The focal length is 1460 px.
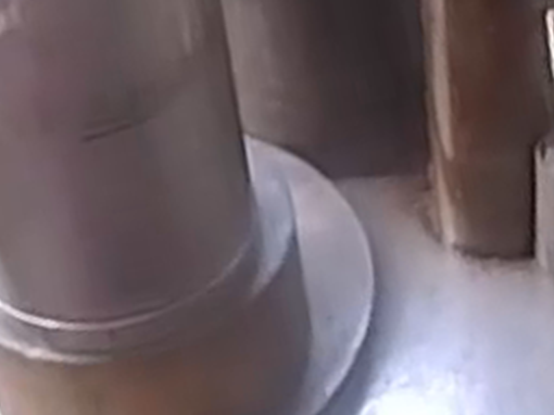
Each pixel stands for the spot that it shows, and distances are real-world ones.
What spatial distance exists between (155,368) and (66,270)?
55mm

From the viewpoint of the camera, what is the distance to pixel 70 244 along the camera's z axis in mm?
558

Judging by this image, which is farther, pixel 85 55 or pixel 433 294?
pixel 433 294

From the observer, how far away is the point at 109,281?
565mm

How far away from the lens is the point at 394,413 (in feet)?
2.152

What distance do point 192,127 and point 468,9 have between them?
0.153 m

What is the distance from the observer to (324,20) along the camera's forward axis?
734 millimetres

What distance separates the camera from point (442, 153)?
70.7 cm

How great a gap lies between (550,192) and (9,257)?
25.5 cm

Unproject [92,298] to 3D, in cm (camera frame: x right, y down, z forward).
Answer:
(-7.1, 3.5, 57.0)

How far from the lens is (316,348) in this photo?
67.2cm

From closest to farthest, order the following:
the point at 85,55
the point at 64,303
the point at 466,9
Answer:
1. the point at 85,55
2. the point at 64,303
3. the point at 466,9

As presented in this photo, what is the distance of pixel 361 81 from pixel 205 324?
204 millimetres

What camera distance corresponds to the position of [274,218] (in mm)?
631

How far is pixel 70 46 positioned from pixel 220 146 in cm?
10.7

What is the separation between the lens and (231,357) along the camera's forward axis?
0.608 metres

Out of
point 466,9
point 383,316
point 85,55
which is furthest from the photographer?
point 383,316

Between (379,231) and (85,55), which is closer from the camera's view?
(85,55)

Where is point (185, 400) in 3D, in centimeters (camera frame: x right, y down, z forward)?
(-3.7, 7.9, 60.1)

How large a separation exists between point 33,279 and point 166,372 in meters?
0.065

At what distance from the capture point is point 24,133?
0.517 meters

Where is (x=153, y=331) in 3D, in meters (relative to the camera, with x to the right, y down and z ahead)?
(-0.049, 0.049, 0.582)
